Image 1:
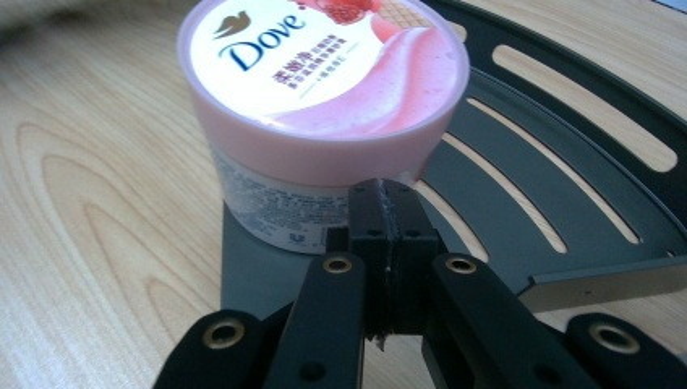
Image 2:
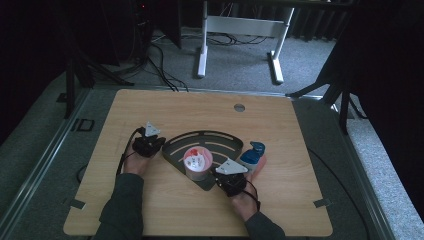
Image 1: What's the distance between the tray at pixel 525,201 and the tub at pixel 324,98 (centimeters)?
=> They're about 12.9 cm apart.
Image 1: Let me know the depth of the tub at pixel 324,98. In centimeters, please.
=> Maybe 10.5 cm.
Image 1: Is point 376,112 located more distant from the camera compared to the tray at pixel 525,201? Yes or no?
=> no
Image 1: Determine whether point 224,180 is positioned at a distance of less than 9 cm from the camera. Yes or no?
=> no
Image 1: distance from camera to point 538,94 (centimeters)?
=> Close to 22.0 cm.
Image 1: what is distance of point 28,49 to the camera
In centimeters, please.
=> Somewhere near 20.9 cm.
